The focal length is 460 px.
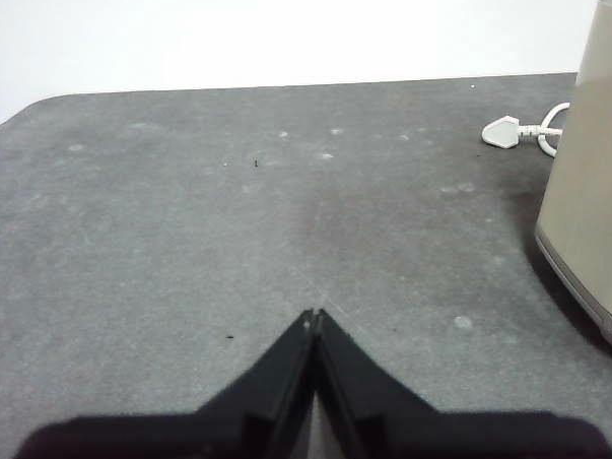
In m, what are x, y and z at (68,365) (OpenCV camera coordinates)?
(-0.136, 0.078, 0.268)

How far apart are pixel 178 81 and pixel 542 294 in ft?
1.967

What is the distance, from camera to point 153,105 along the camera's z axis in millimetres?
655

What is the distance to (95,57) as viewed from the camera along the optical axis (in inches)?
26.91

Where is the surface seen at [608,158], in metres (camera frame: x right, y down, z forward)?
(0.157, -0.037, 0.238)

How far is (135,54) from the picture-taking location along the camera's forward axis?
2.247 ft

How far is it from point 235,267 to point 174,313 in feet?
0.188

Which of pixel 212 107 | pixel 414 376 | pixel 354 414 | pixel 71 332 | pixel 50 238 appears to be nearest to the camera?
pixel 354 414

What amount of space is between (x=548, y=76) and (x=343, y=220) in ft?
1.679

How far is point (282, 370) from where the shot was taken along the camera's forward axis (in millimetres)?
94

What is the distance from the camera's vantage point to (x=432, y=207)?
0.396m

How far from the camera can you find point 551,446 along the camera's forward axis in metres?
0.051

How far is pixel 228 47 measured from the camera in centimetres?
68.6

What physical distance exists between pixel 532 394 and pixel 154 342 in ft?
0.699

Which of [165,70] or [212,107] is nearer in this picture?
[212,107]

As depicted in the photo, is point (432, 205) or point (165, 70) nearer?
point (432, 205)

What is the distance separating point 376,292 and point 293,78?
497 mm

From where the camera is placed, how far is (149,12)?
0.657 meters

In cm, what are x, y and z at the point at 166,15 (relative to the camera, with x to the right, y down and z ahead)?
(-19.6, -30.2, 65.9)

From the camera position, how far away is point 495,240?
354mm

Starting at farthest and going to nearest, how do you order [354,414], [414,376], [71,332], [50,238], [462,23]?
[462,23] > [50,238] > [71,332] > [414,376] > [354,414]

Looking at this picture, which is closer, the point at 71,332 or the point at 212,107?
the point at 71,332

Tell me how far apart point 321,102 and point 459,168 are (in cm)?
25.4
